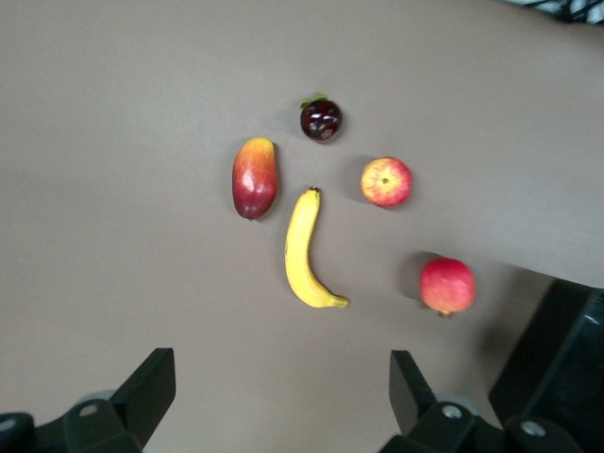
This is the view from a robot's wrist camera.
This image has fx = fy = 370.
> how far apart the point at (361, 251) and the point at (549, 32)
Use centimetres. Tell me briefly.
Close to 40.8 centimeters.
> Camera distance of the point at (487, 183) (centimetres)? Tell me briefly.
Looks like 54.2 centimeters.
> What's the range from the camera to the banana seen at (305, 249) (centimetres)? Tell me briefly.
Its depth is about 55.3 centimeters.
